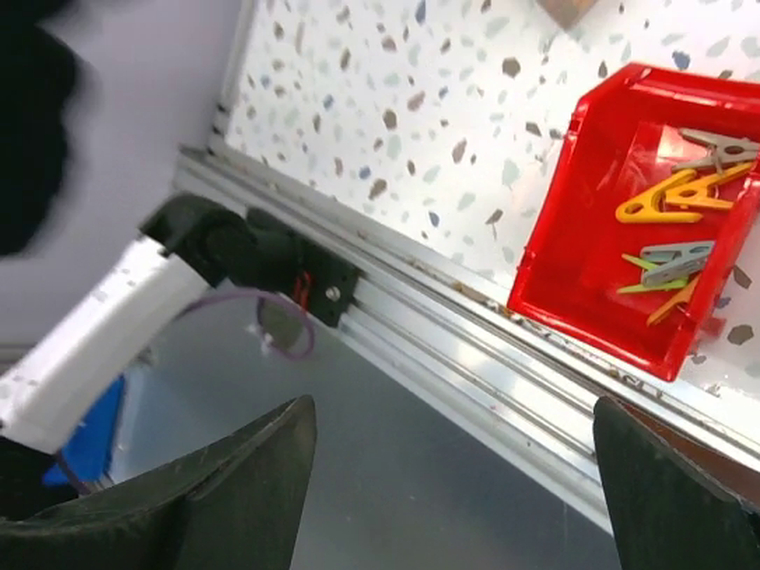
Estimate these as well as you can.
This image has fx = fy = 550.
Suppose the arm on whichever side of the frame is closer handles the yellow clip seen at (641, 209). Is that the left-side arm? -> no
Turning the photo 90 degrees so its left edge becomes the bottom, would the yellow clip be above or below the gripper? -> above
